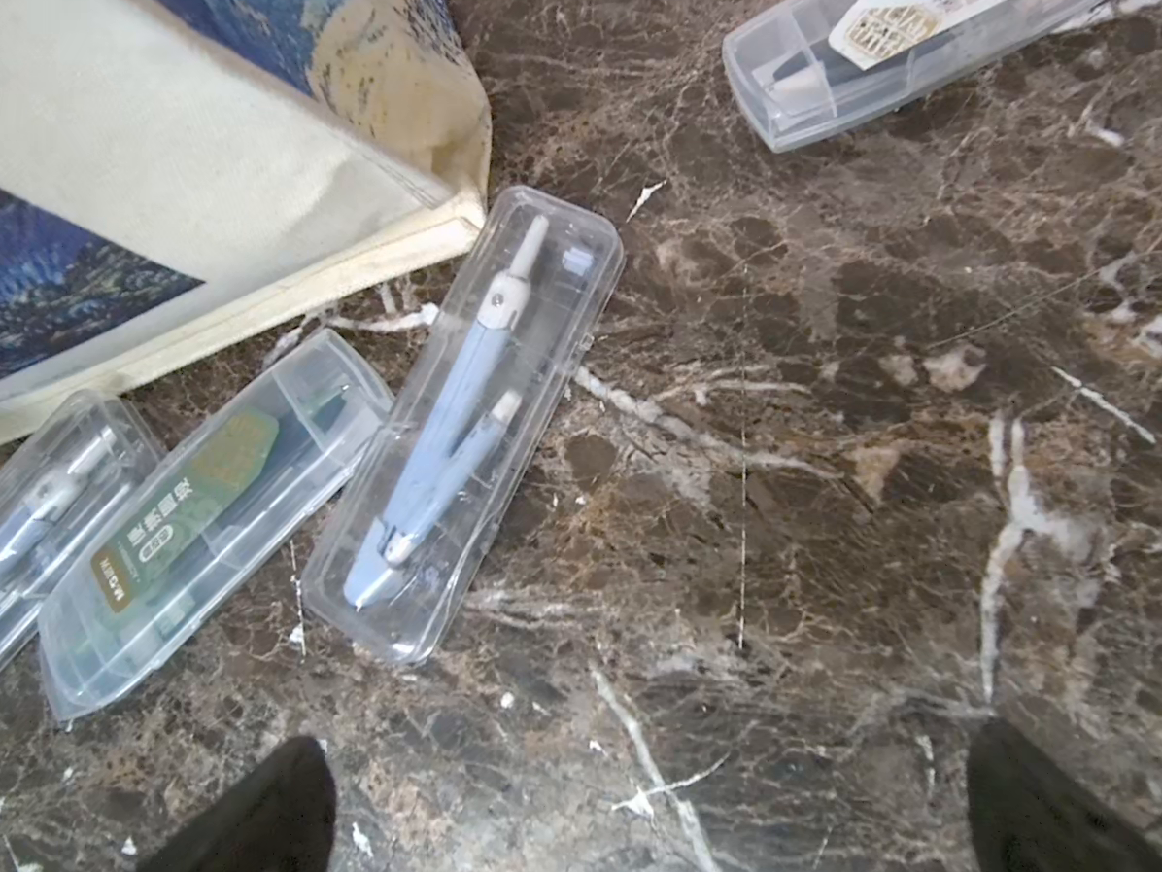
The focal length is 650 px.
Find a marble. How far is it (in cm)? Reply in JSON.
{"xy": [1073, 407], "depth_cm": 18.2}
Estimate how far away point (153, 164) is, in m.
0.149
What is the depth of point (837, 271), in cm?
20.3
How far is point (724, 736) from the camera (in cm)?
18.0
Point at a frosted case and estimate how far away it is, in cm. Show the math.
Position in the image: (270, 456)
Endpoints: (149, 477), (247, 576)
Size in pixels = √((247 - 149)² + (576 - 477)²) = 139 px
Real size ≈ 4.4 cm
Distance from the camera = focal length × real size / size in pixels = 650 × 4.4 / 139 = 20.6 cm
